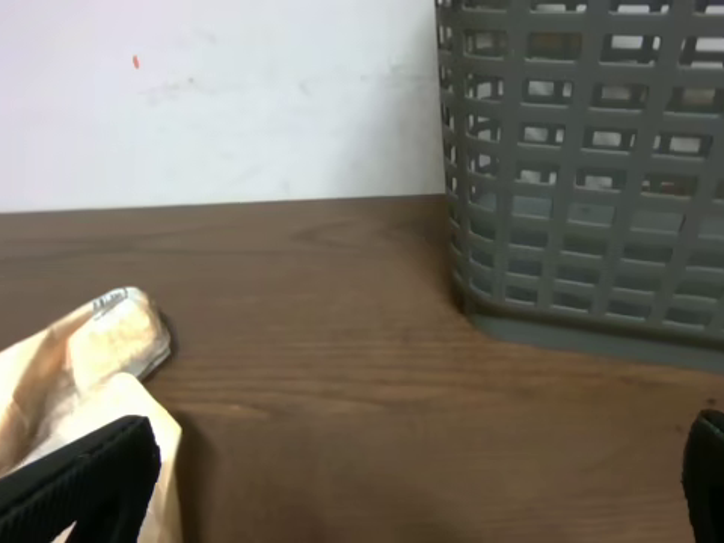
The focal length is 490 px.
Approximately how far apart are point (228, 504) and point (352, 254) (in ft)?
0.93

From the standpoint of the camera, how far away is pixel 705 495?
0.08 metres

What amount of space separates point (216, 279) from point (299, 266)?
79 mm

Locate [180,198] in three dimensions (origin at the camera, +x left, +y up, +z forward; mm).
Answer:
(225, 91, 622)

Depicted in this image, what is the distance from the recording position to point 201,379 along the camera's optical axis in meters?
0.35

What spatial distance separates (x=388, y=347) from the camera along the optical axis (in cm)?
37.6

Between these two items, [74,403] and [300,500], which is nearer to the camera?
[300,500]

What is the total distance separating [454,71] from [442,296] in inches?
8.17

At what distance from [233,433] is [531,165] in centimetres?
24.6

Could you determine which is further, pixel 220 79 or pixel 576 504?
pixel 220 79

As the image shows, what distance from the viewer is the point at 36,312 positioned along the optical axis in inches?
17.09

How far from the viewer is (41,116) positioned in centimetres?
56.5

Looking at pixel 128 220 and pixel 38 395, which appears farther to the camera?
pixel 128 220

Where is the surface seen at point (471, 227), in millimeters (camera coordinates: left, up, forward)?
(-75, 30, 332)

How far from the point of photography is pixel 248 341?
390 mm

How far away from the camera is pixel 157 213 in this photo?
60.4 cm

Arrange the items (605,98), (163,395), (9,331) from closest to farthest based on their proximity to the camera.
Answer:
1. (605,98)
2. (163,395)
3. (9,331)

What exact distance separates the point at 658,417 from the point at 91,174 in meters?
0.63

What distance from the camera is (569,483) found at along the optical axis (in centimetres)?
27.0

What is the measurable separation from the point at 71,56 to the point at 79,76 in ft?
0.07

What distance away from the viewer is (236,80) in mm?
552

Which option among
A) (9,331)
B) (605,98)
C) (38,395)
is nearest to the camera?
(605,98)

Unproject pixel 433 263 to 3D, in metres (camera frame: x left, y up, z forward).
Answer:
(-0.072, 0.008, 0.483)
